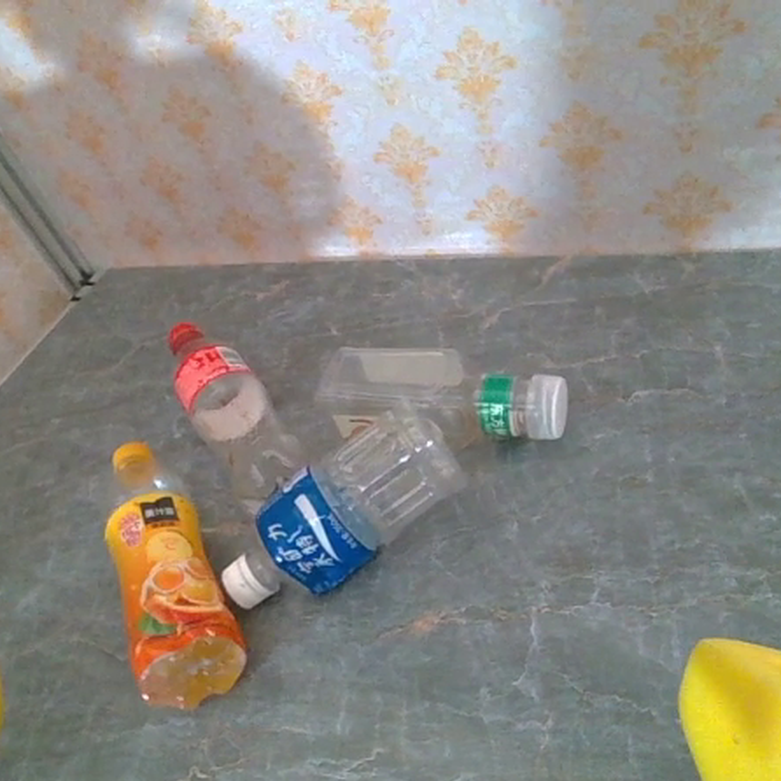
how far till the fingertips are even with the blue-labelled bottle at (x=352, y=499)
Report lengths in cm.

26.5cm.

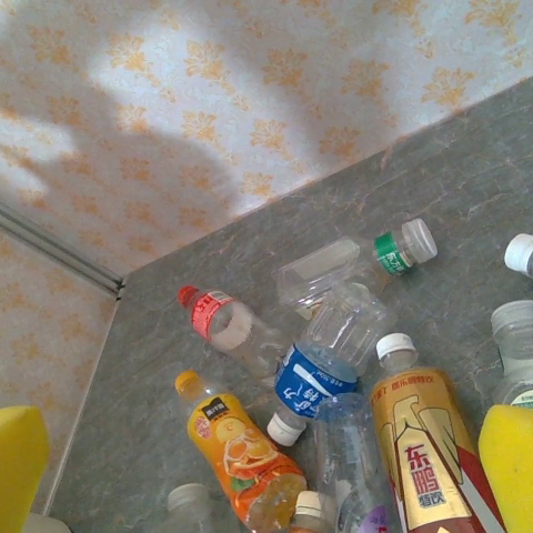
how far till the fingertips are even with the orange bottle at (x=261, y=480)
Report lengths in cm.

17.2cm.

